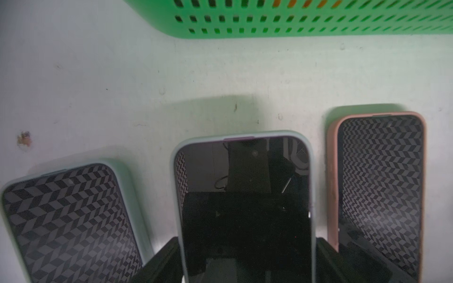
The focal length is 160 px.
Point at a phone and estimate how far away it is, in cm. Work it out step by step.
Location: (244, 196)
Edge pixels: (176, 212), (313, 206)
Apparent size = sqrt((313 - 176)**2 + (212 - 206)**2) = 137 px
Real size ~ 7.2 cm
Depth = focal length * real size / apparent size = 160 * 7.2 / 137 = 8.4 cm
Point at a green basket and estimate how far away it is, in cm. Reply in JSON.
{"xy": [186, 19], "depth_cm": 8.7}
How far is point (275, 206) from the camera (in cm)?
8.3
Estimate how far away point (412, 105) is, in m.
0.128
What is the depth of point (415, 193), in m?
0.122
